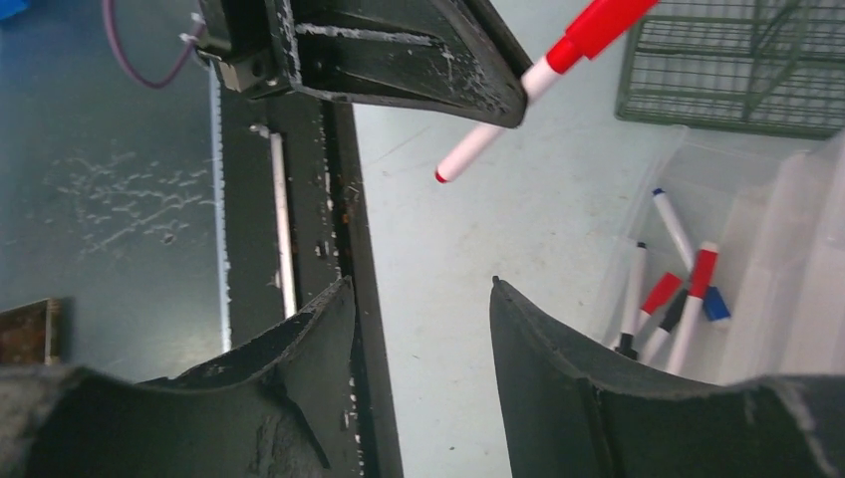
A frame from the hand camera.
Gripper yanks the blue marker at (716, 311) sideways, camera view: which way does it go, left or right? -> left
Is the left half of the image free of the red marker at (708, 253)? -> yes
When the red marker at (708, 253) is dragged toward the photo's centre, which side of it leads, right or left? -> left
